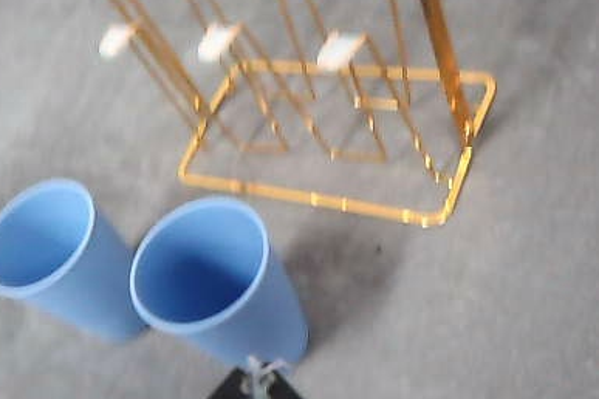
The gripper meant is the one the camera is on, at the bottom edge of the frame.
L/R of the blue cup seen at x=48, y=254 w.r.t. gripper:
Left
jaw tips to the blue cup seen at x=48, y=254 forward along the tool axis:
34.5 cm
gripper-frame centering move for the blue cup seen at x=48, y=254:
15.0 cm to the left / 11.1 cm down
